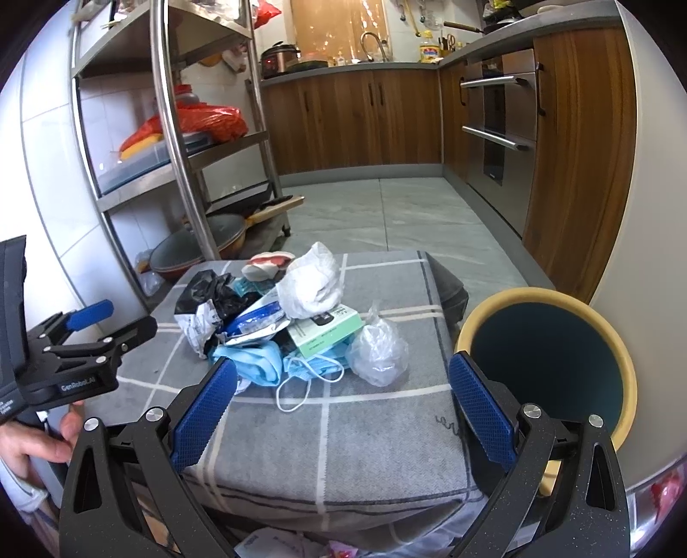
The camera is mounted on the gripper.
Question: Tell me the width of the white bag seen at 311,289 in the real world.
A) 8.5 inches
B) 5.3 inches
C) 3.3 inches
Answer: C

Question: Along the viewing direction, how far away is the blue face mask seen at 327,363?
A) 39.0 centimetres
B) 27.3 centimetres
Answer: B

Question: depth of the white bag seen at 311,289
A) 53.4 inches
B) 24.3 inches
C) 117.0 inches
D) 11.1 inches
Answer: D

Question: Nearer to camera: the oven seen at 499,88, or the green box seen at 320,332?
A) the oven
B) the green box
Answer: B

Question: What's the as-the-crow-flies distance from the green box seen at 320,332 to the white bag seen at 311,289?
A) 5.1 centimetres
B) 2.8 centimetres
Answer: A

